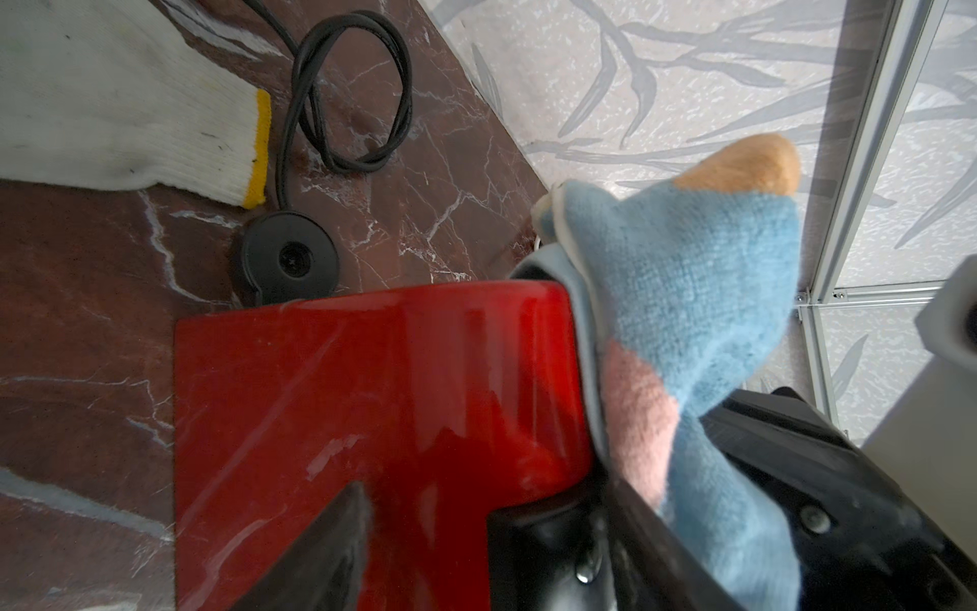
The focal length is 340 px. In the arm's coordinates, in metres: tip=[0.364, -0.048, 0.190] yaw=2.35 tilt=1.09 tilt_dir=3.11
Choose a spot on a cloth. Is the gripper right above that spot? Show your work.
Cloth: at (123, 113)
Going straight down, the gripper lands at: (486, 497)
Error right in the picture: about -0.068 m
Error up in the picture: about 0.146 m
Picture right, in the arm's axes = (cos(yaw), sin(yaw)) = (cos(2.35), sin(2.35)) = (-0.703, 0.711)
Picture up, in the arm's axes = (-sin(yaw), cos(yaw)) = (-0.711, -0.703)
Move = error right * picture right + error up * picture up = -0.068 * (-0.703, 0.711) + 0.146 * (-0.711, -0.703) = (-0.056, -0.151) m
Target = tip + move = (0.364, -0.048) + (-0.056, -0.151) = (0.308, -0.199) m
Length of the move = sqrt((-0.056)^2 + (-0.151)^2) = 0.161 m
Lined up (within 0.02 m)? 0.161 >= 0.02, so no
